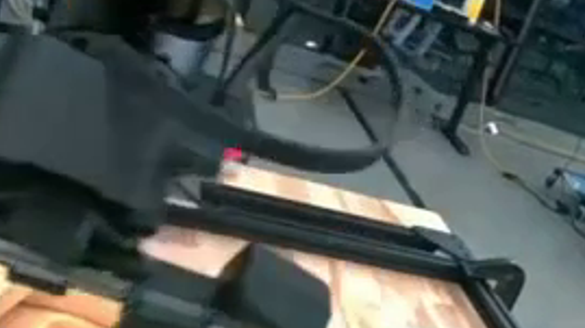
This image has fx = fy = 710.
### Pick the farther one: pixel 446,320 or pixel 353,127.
Pixel 353,127 is deeper.

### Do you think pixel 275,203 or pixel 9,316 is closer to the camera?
Going with pixel 9,316.

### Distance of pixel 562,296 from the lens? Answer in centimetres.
It's 293.5 cm away.

